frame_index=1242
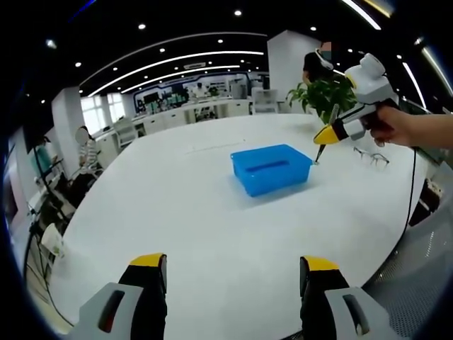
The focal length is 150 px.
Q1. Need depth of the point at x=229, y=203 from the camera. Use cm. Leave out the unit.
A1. 29.5

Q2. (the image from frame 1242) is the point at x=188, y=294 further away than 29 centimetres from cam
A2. No.

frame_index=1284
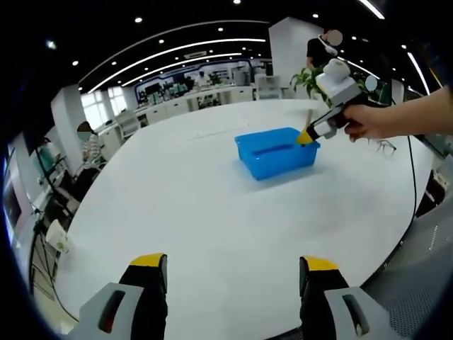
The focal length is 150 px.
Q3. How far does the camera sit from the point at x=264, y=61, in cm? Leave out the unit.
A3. 403.5

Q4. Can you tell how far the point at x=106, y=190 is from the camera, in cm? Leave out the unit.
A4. 34.1

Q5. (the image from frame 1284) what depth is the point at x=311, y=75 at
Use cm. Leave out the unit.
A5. 50.0

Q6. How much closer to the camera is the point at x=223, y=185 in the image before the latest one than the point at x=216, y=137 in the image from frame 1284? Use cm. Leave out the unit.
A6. 14.4

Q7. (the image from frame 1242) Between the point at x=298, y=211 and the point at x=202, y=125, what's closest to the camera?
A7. point at x=298, y=211

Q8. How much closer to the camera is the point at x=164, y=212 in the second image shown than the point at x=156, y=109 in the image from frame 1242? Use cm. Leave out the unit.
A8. 402.9

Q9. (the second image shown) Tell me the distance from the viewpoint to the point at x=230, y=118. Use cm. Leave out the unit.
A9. 65.7

